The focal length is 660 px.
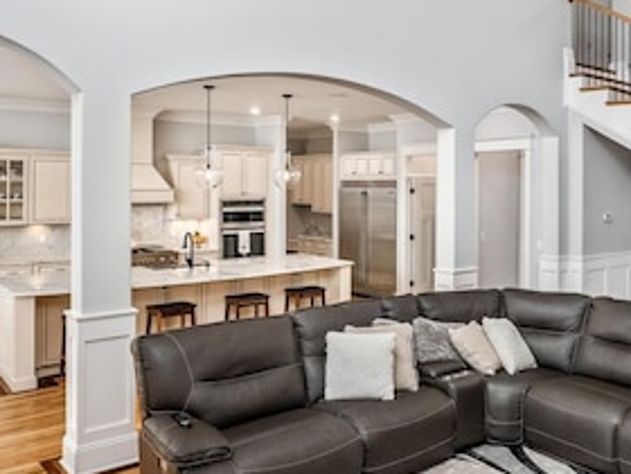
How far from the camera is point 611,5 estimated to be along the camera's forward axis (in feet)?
23.6

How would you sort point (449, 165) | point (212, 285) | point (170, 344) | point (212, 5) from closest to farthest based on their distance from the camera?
point (170, 344) → point (212, 5) → point (449, 165) → point (212, 285)

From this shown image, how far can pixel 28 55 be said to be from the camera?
160 inches

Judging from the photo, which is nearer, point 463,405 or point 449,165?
point 463,405

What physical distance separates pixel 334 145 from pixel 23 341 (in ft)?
19.7

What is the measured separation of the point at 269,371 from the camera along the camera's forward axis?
3978 mm

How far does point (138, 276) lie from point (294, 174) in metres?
2.36

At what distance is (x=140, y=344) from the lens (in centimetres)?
371

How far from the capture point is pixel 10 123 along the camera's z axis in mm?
9108

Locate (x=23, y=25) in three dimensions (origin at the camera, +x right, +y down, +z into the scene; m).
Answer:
(-1.56, -1.18, 3.96)

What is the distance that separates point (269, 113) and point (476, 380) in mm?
6406

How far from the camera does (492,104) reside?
5.89 m

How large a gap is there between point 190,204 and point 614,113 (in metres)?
6.05

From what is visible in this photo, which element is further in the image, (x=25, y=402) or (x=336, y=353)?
(x=25, y=402)

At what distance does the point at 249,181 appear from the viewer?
9997mm

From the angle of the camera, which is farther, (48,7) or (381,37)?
(381,37)

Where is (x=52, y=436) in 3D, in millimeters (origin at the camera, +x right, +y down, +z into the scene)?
(-1727, 1349, 5099)

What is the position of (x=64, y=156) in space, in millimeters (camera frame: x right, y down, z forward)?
(-3087, -1059, 9160)

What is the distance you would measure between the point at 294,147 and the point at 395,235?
368cm

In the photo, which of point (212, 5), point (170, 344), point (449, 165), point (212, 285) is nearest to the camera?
point (170, 344)

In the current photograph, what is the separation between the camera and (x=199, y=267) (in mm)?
7751

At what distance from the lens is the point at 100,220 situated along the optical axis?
4.31m

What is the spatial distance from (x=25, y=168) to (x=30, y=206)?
482 mm
